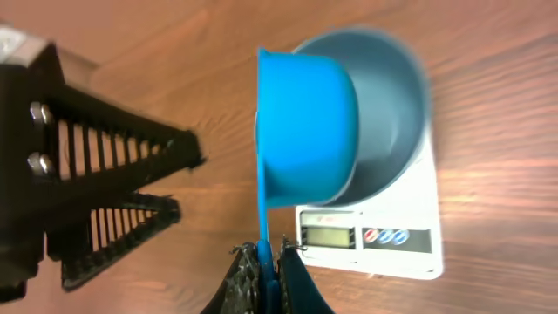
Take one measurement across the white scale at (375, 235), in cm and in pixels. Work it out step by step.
Actual size ≈ 15.2 cm
Opposite edges: (296, 216), (437, 204)
Apparent size = √((437 − 296)² + (216 − 204)²) = 142 px
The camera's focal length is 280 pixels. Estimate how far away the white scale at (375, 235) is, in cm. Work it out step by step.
Distance = focal length × actual size / apparent size = 280 × 15.2 / 142 = 30.0 cm
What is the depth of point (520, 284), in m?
0.240
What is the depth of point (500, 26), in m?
0.288
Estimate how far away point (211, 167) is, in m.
0.476
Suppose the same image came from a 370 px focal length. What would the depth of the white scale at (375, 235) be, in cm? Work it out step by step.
Distance = focal length × actual size / apparent size = 370 × 15.2 / 142 = 39.6 cm
